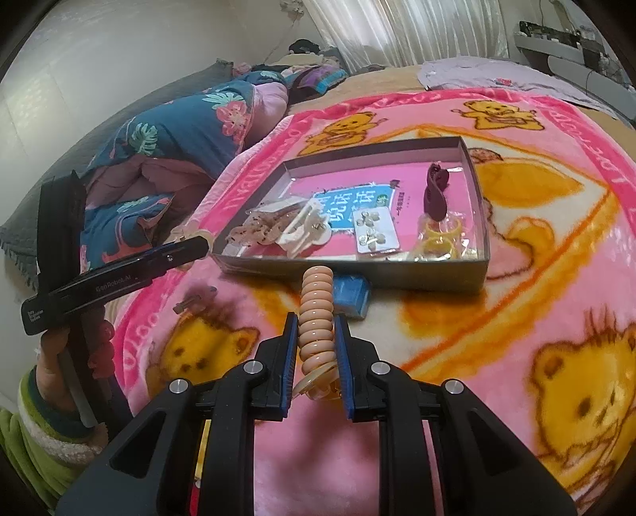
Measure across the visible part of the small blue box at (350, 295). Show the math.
True size ≈ 3.4 cm
Edge pixels: (349, 318), (352, 276)
Apparent size = √((352 − 349)² + (318 − 276)²) = 42 px
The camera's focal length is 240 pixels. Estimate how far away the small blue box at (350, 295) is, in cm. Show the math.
Distance = focal length × true size ÷ apparent size = 240 × 3.4 ÷ 42 = 19.4 cm
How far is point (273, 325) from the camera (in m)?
0.220
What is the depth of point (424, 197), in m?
0.241
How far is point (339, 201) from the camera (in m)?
0.311
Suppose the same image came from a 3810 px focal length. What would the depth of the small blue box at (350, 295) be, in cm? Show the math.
Distance = focal length × true size ÷ apparent size = 3810 × 3.4 ÷ 42 = 308.4 cm
